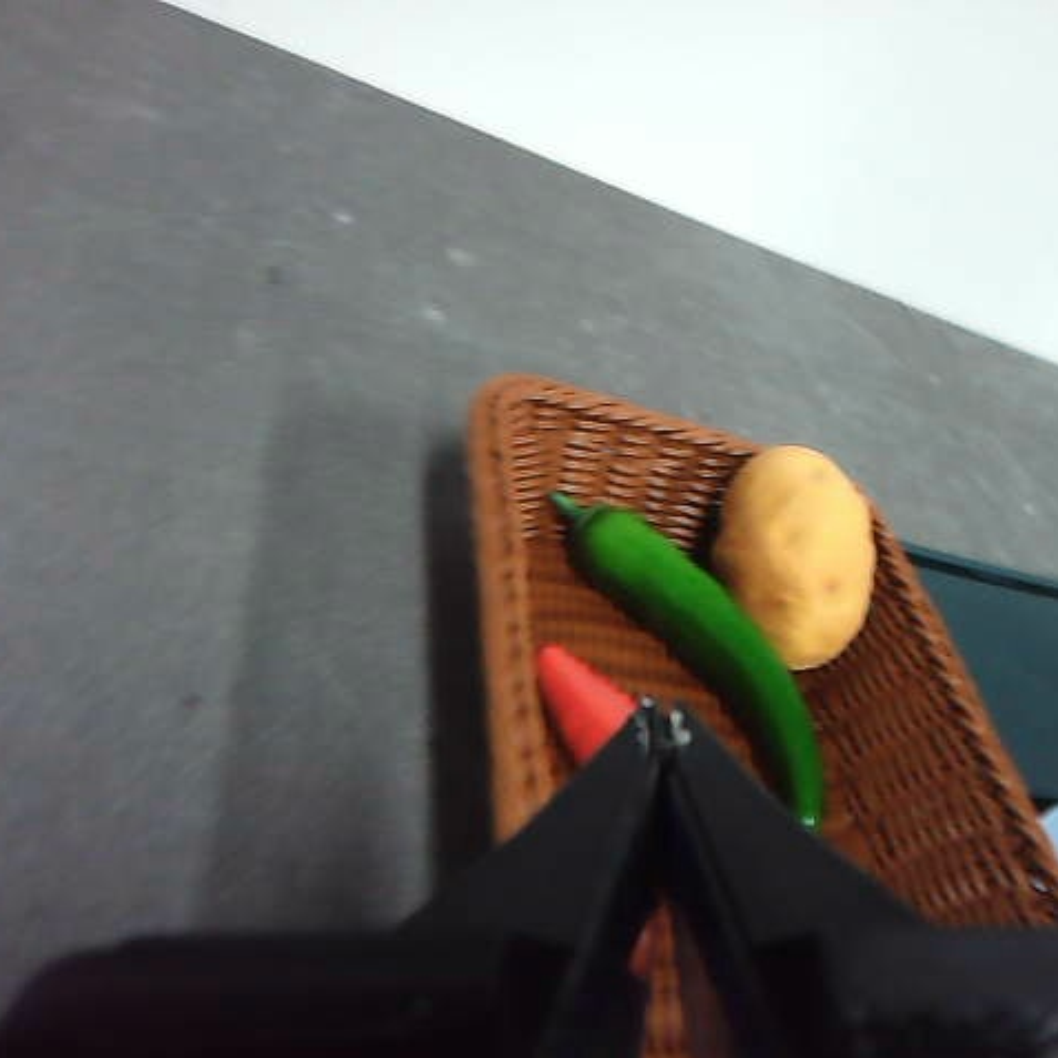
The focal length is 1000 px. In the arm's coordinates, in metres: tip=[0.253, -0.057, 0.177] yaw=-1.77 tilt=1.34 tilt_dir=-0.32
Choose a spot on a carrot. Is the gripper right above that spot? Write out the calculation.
Carrot: pixel (582, 699)
Going straight down, the gripper lands: below the image
Gap right in the image ≈ 0.039 m
Gap up in the image ≈ 0.145 m
Image right, in the arm's axes = (cos(yaw), sin(yaw)) = (cos(-1.77), sin(-1.77)) = (-0.198, -0.980)
Image up, in the arm's axes = (-sin(yaw), cos(yaw)) = (0.980, -0.198)
Move = gap right × image right + gap up × image up = 0.039 × (-0.198, -0.980) + 0.145 × (0.980, -0.198) = (0.134, -0.067) m
New position = tip + move = (0.253, -0.057) + (0.134, -0.067) = (0.387, -0.124) m
Distance to move = √(0.134² + (-0.067)²) = 0.150 m
Lined up (within 0.02 m)? 0.150 ≥ 0.02, so no
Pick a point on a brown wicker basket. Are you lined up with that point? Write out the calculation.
Brown wicker basket: pixel (517, 557)
Going straight down, the gripper lands: below the image
Gap right in the image ≈ 0.001 m
Gap up in the image ≈ 0.159 m
Image right, in the arm's axes = (cos(yaw), sin(yaw)) = (cos(-1.77), sin(-1.77)) = (-0.198, -0.980)
Image up, in the arm's axes = (-sin(yaw), cos(yaw)) = (0.980, -0.198)
Move = gap right × image right + gap up × image up = 0.001 × (-0.198, -0.980) + 0.159 × (0.980, -0.198) = (0.156, -0.032) m
New position = tip + move = (0.253, -0.057) + (0.156, -0.032) = (0.409, -0.089) m
Distance to move = √(0.156² + (-0.032)²) = 0.159 m
Lined up (within 0.02 m)? 0.159 ≥ 0.02, so no
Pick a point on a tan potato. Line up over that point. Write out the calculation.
Tan potato: pixel (799, 557)
Going straight down, the gripper lands: below the image
Gap right in the image ≈ 0.109 m
Gap up in the image ≈ 0.217 m
Image right, in the arm's axes = (cos(yaw), sin(yaw)) = (cos(-1.77), sin(-1.77)) = (-0.198, -0.980)
Image up, in the arm's axes = (-sin(yaw), cos(yaw)) = (0.980, -0.198)
Move = gap right × image right + gap up × image up = 0.109 × (-0.198, -0.980) + 0.217 × (0.980, -0.198) = (0.191, -0.150) m
New position = tip + move = (0.253, -0.057) + (0.191, -0.150) = (0.444, -0.207) m
Distance to move = √(0.191² + (-0.150)²) = 0.243 m
Lined up before moving (within 0.02 m)? 0.243 ≥ 0.02, so no
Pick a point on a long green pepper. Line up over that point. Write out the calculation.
Long green pepper: pixel (702, 633)
Going straight down, the gripper lands: below the image
Gap right in the image ≈ 0.083 m
Gap up in the image ≈ 0.195 m
Image right, in the arm's axes = (cos(yaw), sin(yaw)) = (cos(-1.77), sin(-1.77)) = (-0.198, -0.980)
Image up, in the arm's axes = (-sin(yaw), cos(yaw)) = (0.980, -0.198)
Move = gap right × image right + gap up × image up = 0.083 × (-0.198, -0.980) + 0.195 × (0.980, -0.198) = (0.175, -0.120) m
New position = tip + move = (0.253, -0.057) + (0.175, -0.120) = (0.428, -0.177) m
Distance to move = √(0.175² + (-0.120)²) = 0.212 m
Lined up before moving (within 0.02 m)? 0.212 ≥ 0.02, so no
